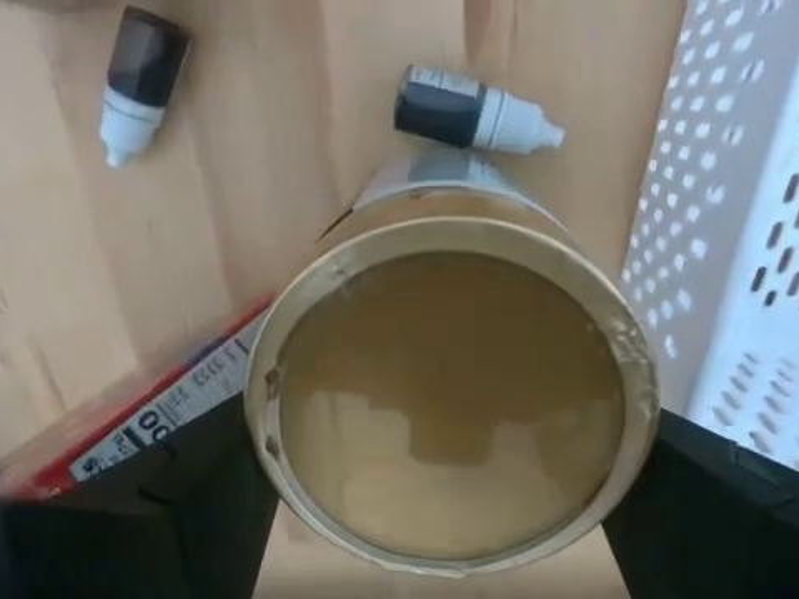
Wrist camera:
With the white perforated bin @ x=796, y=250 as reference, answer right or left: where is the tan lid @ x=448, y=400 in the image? Left
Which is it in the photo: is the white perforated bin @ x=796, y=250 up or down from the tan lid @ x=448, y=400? Up
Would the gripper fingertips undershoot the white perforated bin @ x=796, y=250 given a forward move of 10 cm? No
